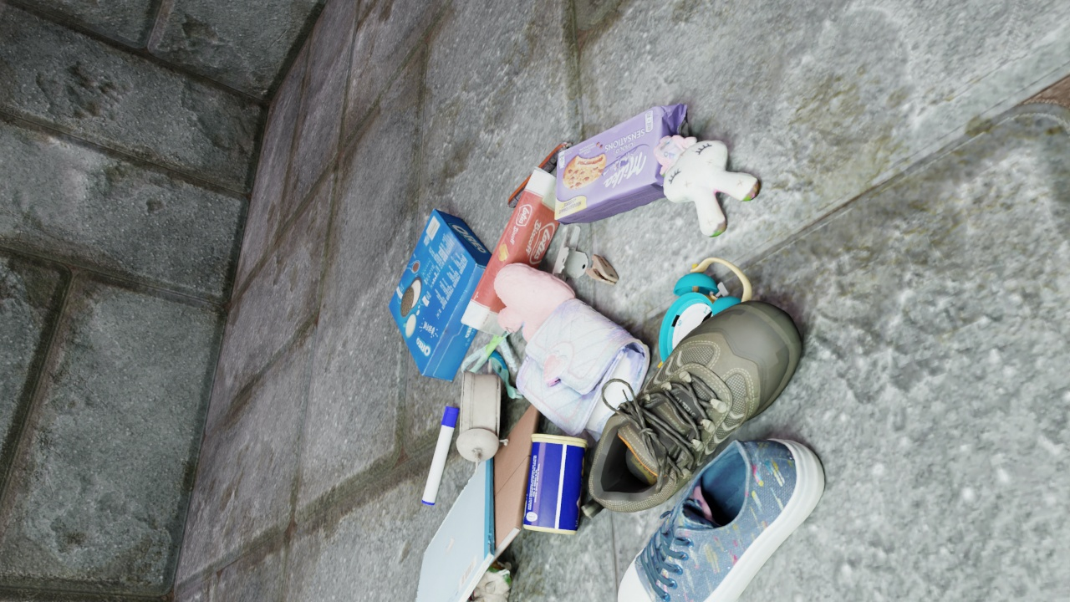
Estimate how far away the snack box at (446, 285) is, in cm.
122.1
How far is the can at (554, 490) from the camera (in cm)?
80.0
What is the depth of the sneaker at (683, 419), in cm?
64.0
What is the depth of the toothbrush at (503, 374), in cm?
103.8
